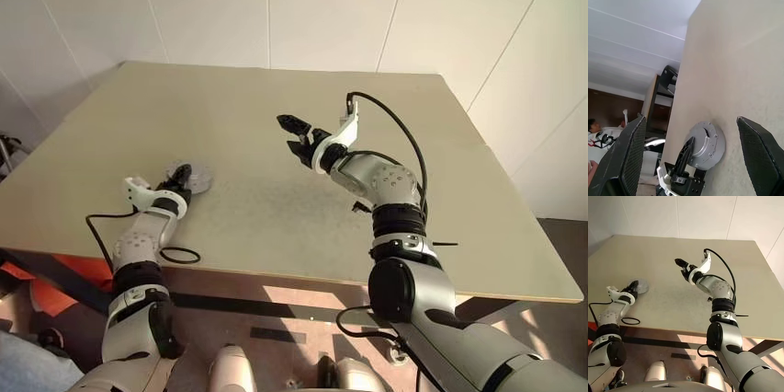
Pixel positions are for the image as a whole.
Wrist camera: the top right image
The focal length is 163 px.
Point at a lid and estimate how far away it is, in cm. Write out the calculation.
Location: (708, 140)
Edges: (694, 167), (713, 125)
Span in pixels = sqrt((713 - 694)**2 + (167 - 125)**2) = 46 px
Physical span ~ 8.7 cm
Depth = focal length * physical span / span in pixels = 163 * 8.7 / 46 = 30.8 cm
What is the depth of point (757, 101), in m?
0.25
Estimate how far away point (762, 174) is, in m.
0.07
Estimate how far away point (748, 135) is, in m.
0.09
